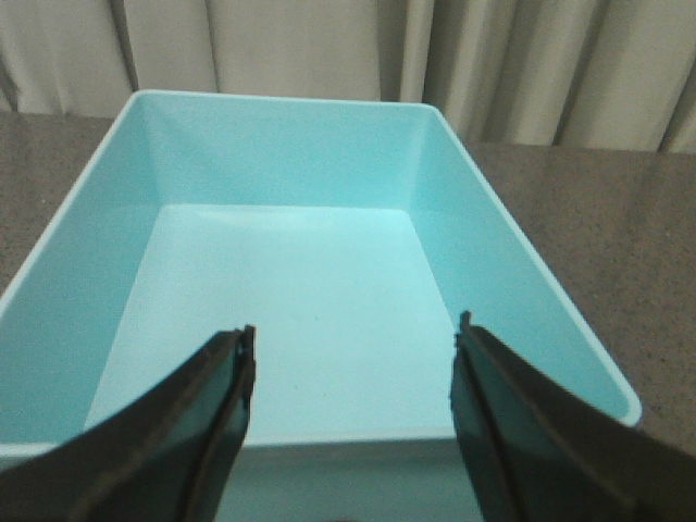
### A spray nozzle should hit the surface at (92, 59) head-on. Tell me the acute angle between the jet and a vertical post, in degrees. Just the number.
83

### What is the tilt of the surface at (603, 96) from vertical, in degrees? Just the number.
1

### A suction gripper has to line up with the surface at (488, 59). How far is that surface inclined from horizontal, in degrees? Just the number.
89

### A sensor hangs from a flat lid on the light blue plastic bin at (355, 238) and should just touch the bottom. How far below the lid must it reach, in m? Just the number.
0.098

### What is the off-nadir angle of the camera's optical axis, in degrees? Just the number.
54

